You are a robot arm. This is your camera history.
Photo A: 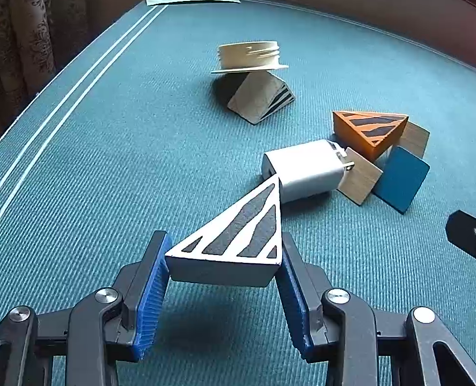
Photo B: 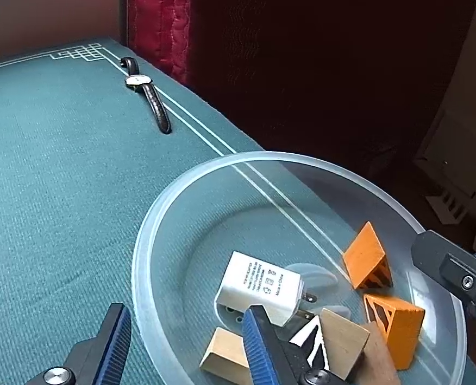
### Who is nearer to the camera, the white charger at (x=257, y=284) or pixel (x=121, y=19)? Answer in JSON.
{"result": "white charger at (x=257, y=284)"}

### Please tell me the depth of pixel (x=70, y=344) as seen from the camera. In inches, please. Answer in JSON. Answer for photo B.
{"result_in": 5.8}

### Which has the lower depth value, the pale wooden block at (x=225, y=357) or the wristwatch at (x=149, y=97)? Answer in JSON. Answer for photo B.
{"result": "pale wooden block"}

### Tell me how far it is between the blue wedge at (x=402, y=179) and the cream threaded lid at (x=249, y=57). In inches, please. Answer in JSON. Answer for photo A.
{"result_in": 5.7}

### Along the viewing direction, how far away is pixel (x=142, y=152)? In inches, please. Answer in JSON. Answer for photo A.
{"result_in": 7.4}

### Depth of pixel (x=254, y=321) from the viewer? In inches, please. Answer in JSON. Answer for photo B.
{"result_in": 4.2}

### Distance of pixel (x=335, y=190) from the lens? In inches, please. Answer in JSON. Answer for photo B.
{"result_in": 11.1}

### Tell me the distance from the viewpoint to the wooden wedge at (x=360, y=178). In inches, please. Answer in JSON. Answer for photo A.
{"result_in": 7.3}

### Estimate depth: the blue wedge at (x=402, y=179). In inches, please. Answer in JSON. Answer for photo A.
{"result_in": 7.3}

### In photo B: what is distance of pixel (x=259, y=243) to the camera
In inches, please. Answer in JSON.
{"result_in": 9.3}

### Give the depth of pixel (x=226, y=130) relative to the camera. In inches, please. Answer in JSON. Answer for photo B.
{"result_in": 13.2}

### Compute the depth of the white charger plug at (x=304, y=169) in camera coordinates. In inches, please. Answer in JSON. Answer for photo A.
{"result_in": 6.6}

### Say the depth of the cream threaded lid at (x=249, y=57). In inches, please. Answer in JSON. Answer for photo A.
{"result_in": 8.3}

